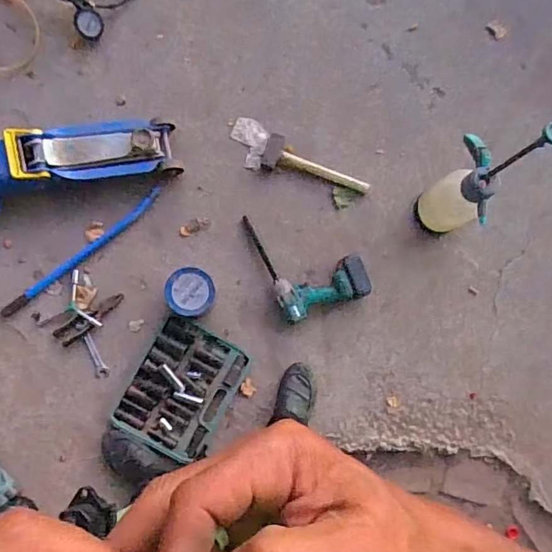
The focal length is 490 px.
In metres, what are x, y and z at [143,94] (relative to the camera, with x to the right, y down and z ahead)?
(-0.349, -0.476, 1.334)

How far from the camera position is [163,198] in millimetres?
1286

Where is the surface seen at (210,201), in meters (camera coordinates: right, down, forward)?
(-0.171, -0.192, 1.306)

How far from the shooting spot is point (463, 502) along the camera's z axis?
125.4 cm

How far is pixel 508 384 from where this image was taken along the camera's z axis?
4.335 feet

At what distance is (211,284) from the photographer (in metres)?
1.208

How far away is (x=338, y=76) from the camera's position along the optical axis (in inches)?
54.57

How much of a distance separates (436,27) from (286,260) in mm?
791

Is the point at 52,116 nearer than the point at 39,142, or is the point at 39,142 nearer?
the point at 39,142

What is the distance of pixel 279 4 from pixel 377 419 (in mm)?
1139

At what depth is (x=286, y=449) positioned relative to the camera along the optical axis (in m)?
0.188

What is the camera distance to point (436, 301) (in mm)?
1336

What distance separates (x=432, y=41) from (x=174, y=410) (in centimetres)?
123.4

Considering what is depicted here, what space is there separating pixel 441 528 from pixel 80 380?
1178 mm

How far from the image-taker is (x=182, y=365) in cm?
121.8

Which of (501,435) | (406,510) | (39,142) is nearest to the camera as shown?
(406,510)

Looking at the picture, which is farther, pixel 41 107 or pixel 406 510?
pixel 41 107

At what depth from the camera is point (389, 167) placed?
4.481ft

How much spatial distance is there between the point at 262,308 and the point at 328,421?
343mm

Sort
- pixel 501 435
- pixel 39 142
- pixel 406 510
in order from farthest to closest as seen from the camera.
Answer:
pixel 501 435 → pixel 39 142 → pixel 406 510

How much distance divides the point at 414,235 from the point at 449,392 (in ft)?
1.443

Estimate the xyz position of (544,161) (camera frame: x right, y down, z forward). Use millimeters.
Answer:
(744, -316, 1367)

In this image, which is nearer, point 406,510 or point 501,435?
point 406,510
